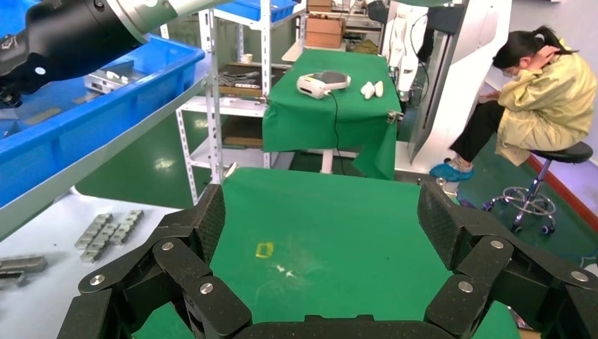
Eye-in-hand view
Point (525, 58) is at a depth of 154.0 cm.
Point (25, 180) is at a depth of 26.1 cm.
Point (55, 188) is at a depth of 28.5 cm.
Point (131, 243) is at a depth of 65.3 cm.
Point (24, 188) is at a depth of 26.1 cm.
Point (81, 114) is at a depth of 28.9 cm.
